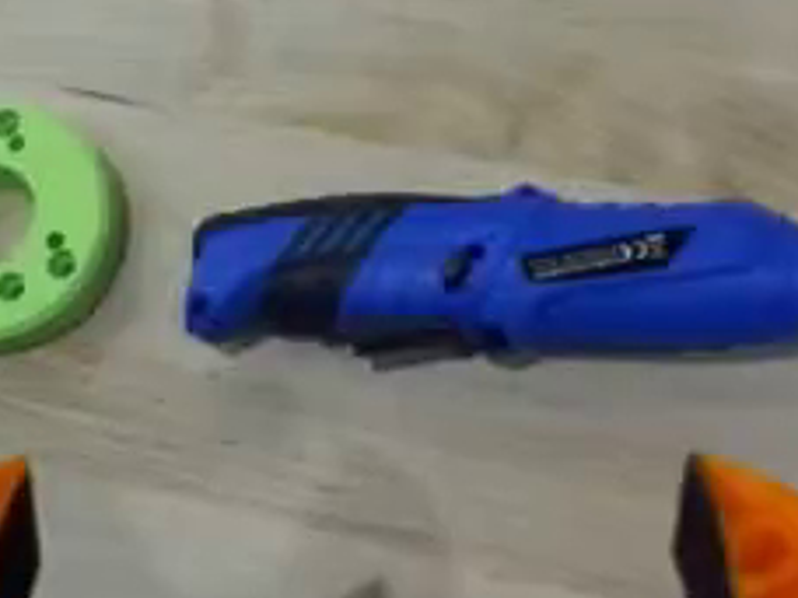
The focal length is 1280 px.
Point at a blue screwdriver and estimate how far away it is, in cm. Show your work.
Location: (526, 271)
Endpoints: (550, 197), (553, 354)
Apparent size = sqrt((553 - 550)**2 + (354 - 197)**2) = 157 px
True size ~ 4.9 cm
Distance from the camera = focal length * true size / apparent size = 1280 * 4.9 / 157 = 39.9 cm
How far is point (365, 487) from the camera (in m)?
0.422
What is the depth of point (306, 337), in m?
0.420
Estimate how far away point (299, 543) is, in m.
0.421
